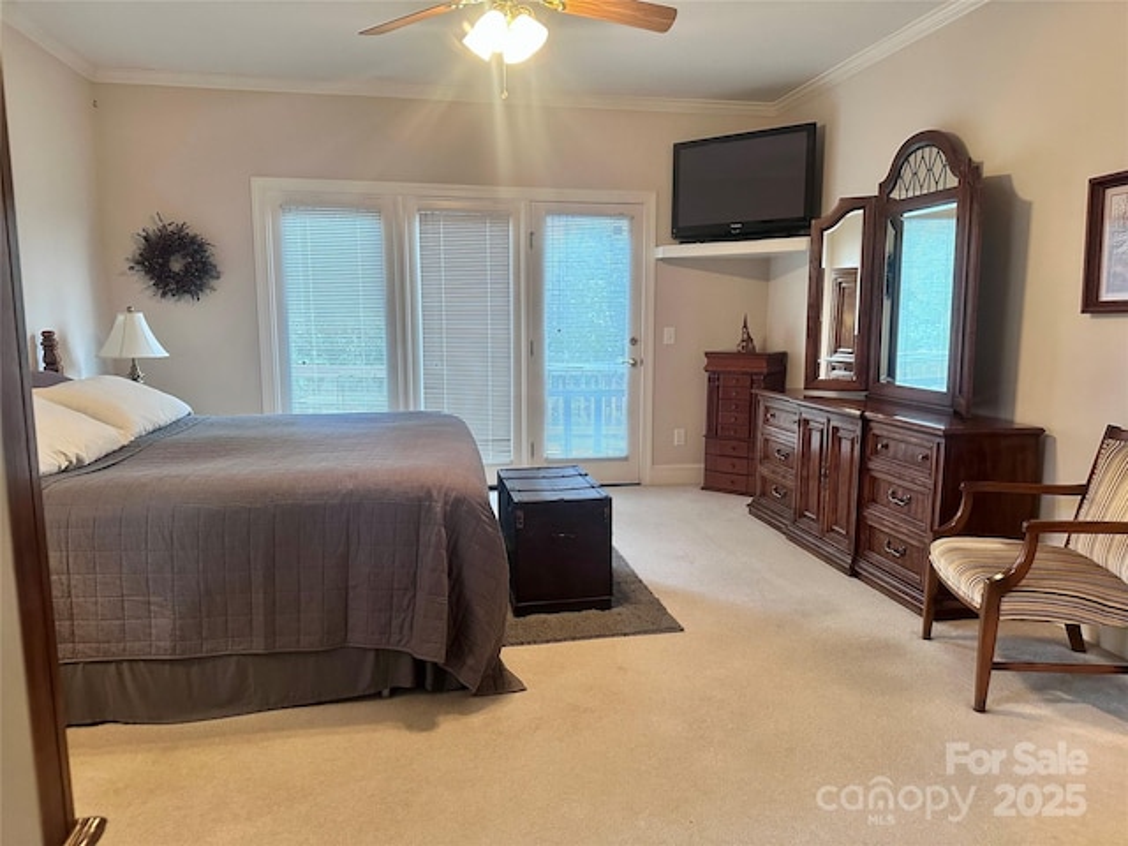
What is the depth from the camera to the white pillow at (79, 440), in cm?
240.6
